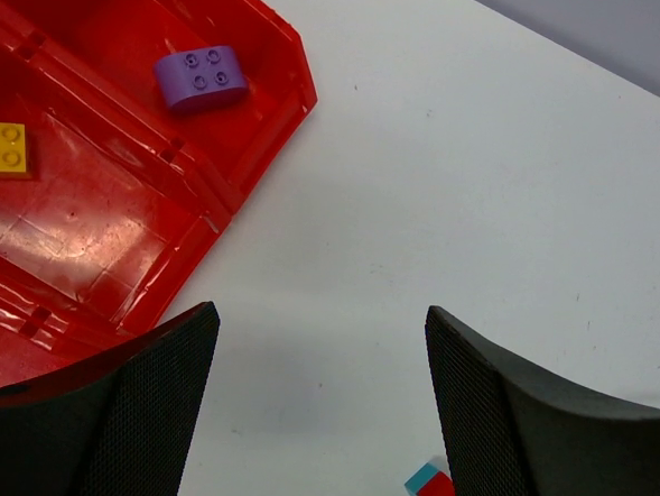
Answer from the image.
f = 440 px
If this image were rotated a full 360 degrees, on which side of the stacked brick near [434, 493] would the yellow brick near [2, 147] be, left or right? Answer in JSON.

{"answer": "left"}

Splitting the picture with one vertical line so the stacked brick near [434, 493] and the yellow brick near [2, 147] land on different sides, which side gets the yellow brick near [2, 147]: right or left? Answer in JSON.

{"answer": "left"}

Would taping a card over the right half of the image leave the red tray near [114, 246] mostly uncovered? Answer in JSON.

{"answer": "yes"}

